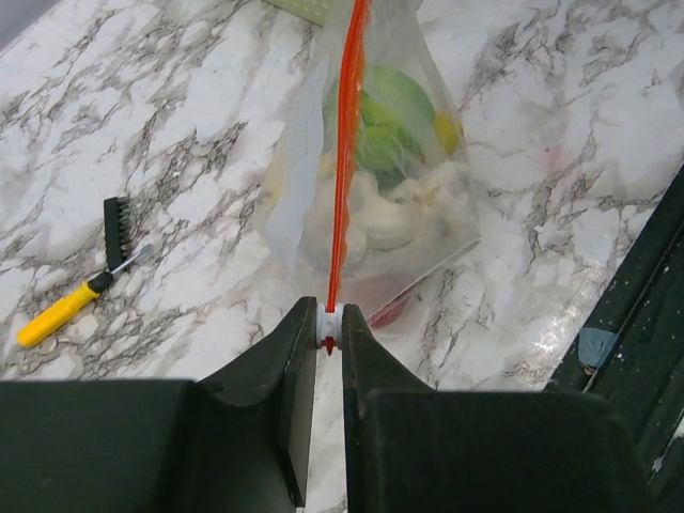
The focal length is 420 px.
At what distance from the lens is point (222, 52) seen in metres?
0.47

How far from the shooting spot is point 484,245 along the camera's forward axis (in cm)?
37.6

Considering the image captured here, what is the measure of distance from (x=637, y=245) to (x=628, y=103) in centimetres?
14.6

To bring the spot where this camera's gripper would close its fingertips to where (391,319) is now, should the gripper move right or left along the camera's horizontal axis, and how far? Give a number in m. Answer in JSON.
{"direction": "right", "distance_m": 0.047}

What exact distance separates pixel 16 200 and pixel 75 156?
0.08 metres

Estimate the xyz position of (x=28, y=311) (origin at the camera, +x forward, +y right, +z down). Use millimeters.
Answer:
(404, -309, 49)

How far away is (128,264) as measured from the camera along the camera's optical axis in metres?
0.41

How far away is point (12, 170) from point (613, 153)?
0.62 m

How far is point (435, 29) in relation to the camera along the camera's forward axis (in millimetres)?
452

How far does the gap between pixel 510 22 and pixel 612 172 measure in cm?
19.7

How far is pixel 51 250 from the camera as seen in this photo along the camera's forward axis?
42.1 cm

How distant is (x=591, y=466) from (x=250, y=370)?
0.217 ft

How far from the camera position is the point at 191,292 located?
392 mm

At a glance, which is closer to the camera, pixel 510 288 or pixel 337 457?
pixel 337 457

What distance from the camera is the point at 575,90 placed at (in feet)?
1.35

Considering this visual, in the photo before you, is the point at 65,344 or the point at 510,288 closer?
the point at 510,288

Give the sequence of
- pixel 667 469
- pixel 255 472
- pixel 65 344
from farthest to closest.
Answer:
pixel 65 344
pixel 667 469
pixel 255 472

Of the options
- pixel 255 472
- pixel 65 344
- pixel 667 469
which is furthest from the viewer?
pixel 65 344

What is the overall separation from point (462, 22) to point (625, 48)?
16.6 cm

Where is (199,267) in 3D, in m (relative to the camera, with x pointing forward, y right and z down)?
(0.399, -0.139, 0.006)

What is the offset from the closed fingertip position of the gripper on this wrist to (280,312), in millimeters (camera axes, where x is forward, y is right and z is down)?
(228, -52, 27)

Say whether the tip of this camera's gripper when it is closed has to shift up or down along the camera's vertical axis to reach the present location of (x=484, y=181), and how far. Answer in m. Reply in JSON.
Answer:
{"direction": "up", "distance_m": 0.095}

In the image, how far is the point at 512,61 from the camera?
1.411 feet

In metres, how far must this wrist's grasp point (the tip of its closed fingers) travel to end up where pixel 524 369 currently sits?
0.26

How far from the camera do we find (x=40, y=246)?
1.392ft

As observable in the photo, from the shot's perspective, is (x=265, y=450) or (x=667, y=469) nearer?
(x=265, y=450)

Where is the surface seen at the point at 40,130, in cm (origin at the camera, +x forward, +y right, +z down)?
(46.9, -34.6, -14.8)
